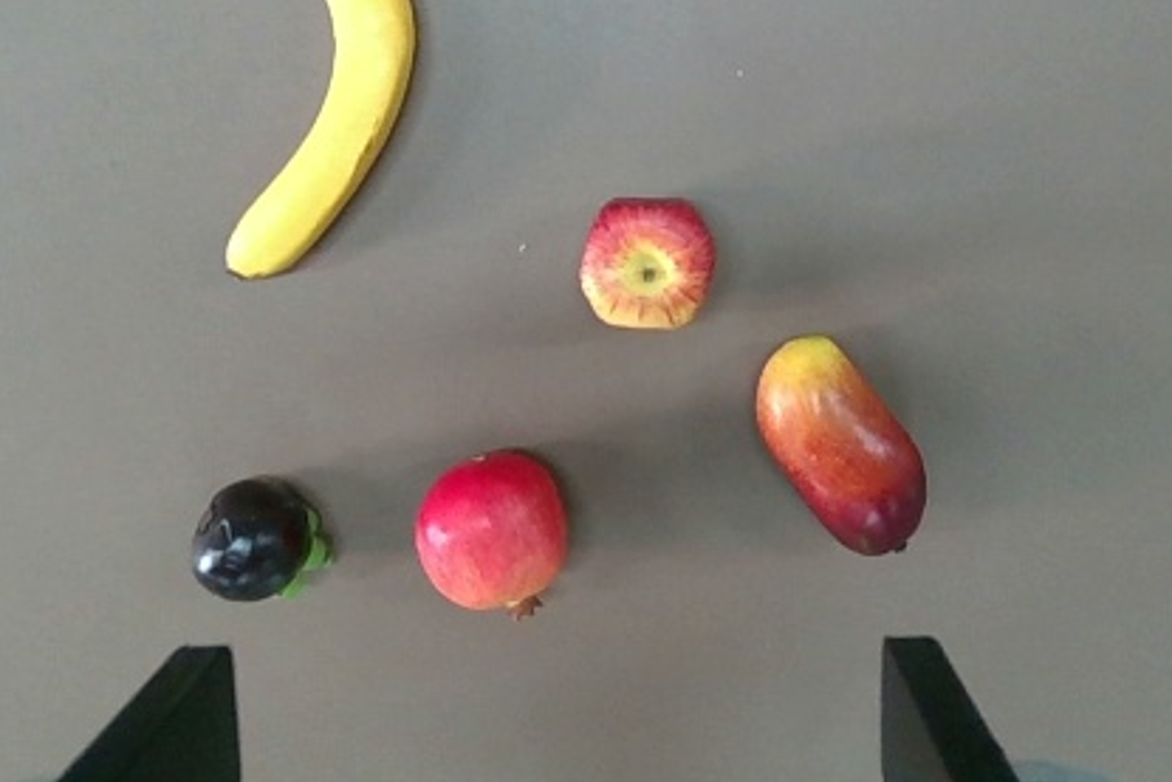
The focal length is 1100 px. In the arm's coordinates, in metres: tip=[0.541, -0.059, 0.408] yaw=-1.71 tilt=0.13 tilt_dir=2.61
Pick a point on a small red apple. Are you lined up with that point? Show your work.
Small red apple: at (648, 255)
Going straight down, the gripper lands at: (650, 229)
Offset right in the picture: about -0.001 m
Offset up in the picture: about -0.012 m
Picture right, in the arm's axes = (cos(yaw), sin(yaw)) = (cos(-1.71), sin(-1.71)) = (-0.139, -0.990)
Picture up, in the arm's axes = (-sin(yaw), cos(yaw)) = (0.990, -0.139)
Move = offset right * picture right + offset up * picture up = -0.001 * (-0.139, -0.990) + (-0.012) * (0.990, -0.139) = (-0.012, 0.003) m
New position = tip + move = (0.541, -0.059) + (-0.012, 0.003) = (0.529, -0.056) m
Length of the move = sqrt((-0.012)^2 + 0.003^2) = 0.012 m
Lined up (within 0.02 m)? 0.012 < 0.02, so yes
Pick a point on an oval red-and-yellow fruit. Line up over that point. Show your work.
Oval red-and-yellow fruit: at (831, 430)
Going straight down, the gripper lands at: (650, 229)
Offset right in the picture: about 0.087 m
Offset up in the picture: about -0.104 m
Picture right, in the arm's axes = (cos(yaw), sin(yaw)) = (cos(-1.71), sin(-1.71)) = (-0.139, -0.990)
Picture up, in the arm's axes = (-sin(yaw), cos(yaw)) = (0.990, -0.139)
Move = offset right * picture right + offset up * picture up = 0.087 * (-0.139, -0.990) + (-0.104) * (0.990, -0.139) = (-0.115, -0.072) m
New position = tip + move = (0.541, -0.059) + (-0.115, -0.072) = (0.426, -0.131) m
Length of the move = sqrt((-0.115)^2 + (-0.072)^2) = 0.136 m
Already lined up (within 0.02 m)? 0.136 >= 0.02, so no
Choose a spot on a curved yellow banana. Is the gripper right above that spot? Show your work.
Curved yellow banana: at (303, 199)
Going straight down, the gripper lands at: (650, 229)
Offset right in the picture: about -0.172 m
Offset up in the picture: about 0.013 m
Picture right, in the arm's axes = (cos(yaw), sin(yaw)) = (cos(-1.71), sin(-1.71)) = (-0.139, -0.990)
Picture up, in the arm's axes = (-sin(yaw), cos(yaw)) = (0.990, -0.139)
Move = offset right * picture right + offset up * picture up = -0.172 * (-0.139, -0.990) + 0.013 * (0.990, -0.139) = (0.037, 0.168) m
New position = tip + move = (0.541, -0.059) + (0.037, 0.168) = (0.578, 0.109) m
Length of the move = sqrt(0.037^2 + 0.168^2) = 0.172 m
Lined up (within 0.02 m)? 0.172 >= 0.02, so no
